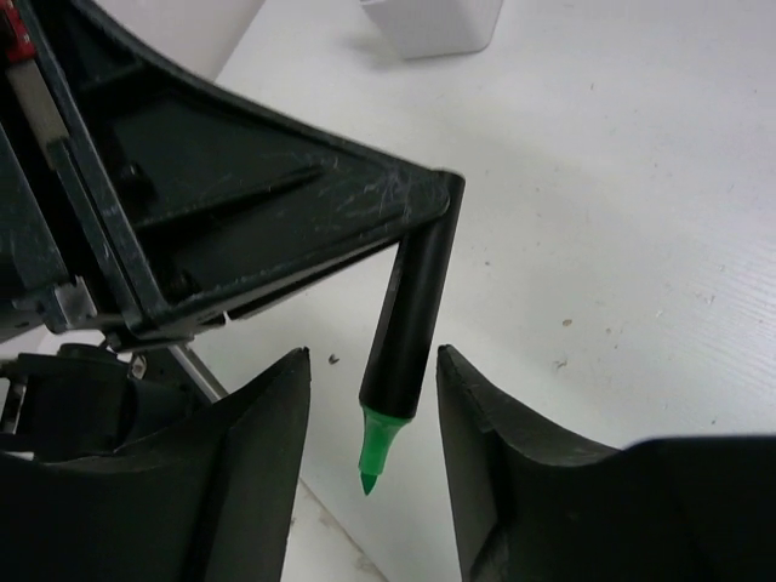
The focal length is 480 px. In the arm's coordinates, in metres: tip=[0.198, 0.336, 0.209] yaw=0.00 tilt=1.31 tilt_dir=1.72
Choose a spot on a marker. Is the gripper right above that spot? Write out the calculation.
Marker: at (392, 384)
Going straight down, the gripper lands at: (373, 356)
Error right in the picture ≈ 0.011 m
Error up in the picture ≈ -0.012 m
Picture right, in the arm's axes = (cos(yaw), sin(yaw)) = (cos(0.00), sin(0.00)) = (1.000, 0.000)
Picture up, in the arm's axes = (-sin(yaw), cos(yaw)) = (0.000, 1.000)
Move = error right × picture right + error up × picture up = 0.011 × (1.000, 0.000) + (-0.012) × (0.000, 1.000) = (0.011, -0.012) m
Goal = tip + move = (0.198, 0.336) + (0.011, -0.012) = (0.209, 0.324) m
Length of the move = √(0.011² + (-0.012)²) = 0.016 m
Lined up (within 0.02 m)? 0.016 < 0.02, so yes
